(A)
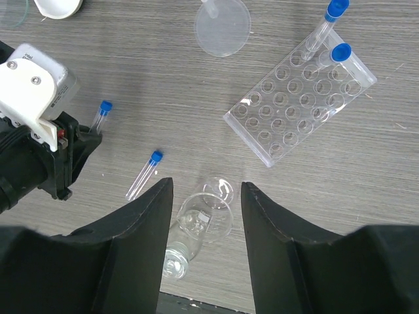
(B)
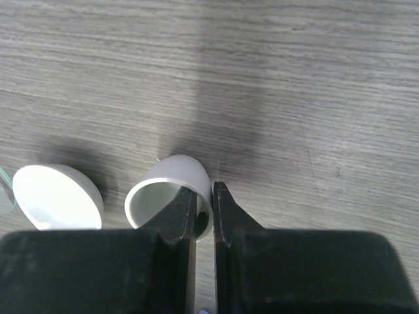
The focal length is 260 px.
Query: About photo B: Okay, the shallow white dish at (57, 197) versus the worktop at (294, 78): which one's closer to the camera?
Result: The worktop is closest.
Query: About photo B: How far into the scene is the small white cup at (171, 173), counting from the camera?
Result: The depth is 0.124 metres.
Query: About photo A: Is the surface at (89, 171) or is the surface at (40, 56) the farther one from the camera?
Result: It would be the surface at (89, 171).
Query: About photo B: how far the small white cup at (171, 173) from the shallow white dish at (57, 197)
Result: ~0.102 metres
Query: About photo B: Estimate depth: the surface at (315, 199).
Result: It's roughly 0.148 metres from the lens.
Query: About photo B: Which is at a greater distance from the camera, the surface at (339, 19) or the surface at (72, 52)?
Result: The surface at (72, 52).
